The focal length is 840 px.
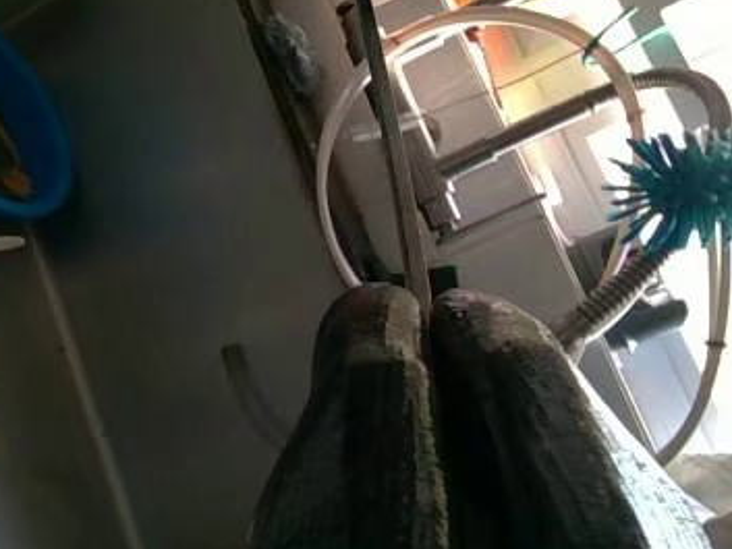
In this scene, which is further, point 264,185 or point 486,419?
point 264,185

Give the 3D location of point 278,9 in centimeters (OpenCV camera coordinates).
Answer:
(-6.8, -20.7, 63.8)

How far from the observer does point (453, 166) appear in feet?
1.87

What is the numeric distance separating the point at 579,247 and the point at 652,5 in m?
0.19

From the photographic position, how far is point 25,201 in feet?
1.83

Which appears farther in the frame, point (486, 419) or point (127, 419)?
point (127, 419)

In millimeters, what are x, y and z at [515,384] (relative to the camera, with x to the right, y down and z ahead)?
(13, 9, 71)

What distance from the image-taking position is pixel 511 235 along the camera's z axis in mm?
590

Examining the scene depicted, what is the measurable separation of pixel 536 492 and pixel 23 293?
22.66 inches

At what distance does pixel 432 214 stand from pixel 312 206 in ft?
0.27

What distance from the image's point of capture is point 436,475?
6.6 cm

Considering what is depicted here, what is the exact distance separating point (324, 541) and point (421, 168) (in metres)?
0.52

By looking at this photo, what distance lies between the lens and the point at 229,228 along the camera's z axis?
1.926ft

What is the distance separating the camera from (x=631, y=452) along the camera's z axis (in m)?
0.07

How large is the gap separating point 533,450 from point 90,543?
53.6 cm

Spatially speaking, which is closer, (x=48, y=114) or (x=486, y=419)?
(x=486, y=419)

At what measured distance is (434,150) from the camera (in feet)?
1.89

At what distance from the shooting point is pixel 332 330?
86mm

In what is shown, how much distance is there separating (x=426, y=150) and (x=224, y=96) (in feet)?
0.51

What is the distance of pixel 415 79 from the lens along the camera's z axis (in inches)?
24.24

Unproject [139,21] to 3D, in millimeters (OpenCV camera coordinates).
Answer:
(-173, -193, 621)
